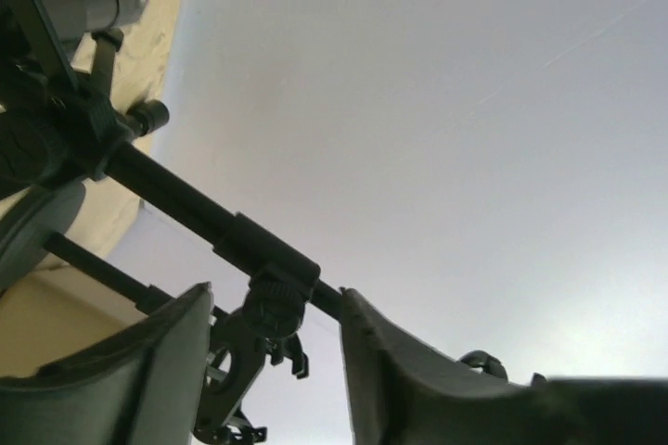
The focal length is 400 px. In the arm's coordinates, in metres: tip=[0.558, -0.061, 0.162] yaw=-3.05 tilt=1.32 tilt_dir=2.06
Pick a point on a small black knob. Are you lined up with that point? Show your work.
Small black knob: pixel (272, 310)
Spot straight below the gripper: (88, 180)
Gap right in the image ≈ -0.001 m
Gap up in the image ≈ 0.011 m (measured in the arm's xy plane; from this camera angle, the point appears below the landing spot)
Image right, in the arm's axes = (cos(yaw), sin(yaw)) = (cos(-3.05), sin(-3.05)) = (-0.996, -0.091)
Image up, in the arm's axes = (-sin(yaw), cos(yaw)) = (0.091, -0.996)
Move = gap right × image right + gap up × image up = -0.001 × (-0.996, -0.091) + 0.011 × (0.091, -0.996) = (0.002, -0.011) m
New position = tip + move = (0.558, -0.061) + (0.002, -0.011) = (0.560, -0.072) m
Length of the move = √(0.002² + (-0.011)²) = 0.011 m
Lined up (within 0.02 m)? 0.011 < 0.02, so yes
